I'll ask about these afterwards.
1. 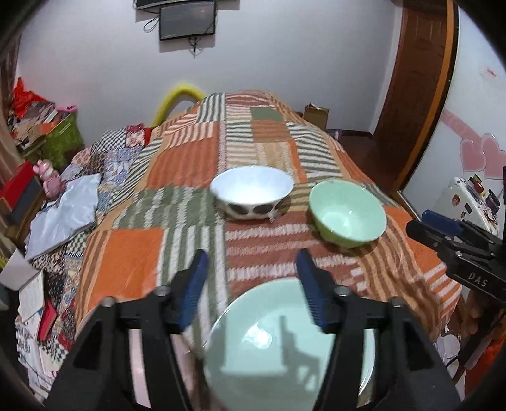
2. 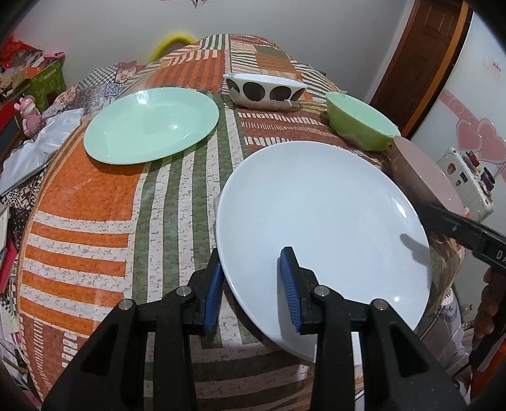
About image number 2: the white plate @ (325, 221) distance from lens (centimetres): 15.5
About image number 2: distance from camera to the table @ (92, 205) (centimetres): 13.8
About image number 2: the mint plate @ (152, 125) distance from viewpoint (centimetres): 21.7
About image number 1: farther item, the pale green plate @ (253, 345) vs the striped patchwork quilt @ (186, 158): striped patchwork quilt
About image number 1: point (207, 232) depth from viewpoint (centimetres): 30.5
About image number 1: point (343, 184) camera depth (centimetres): 34.6
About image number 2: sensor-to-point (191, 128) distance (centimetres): 22.2
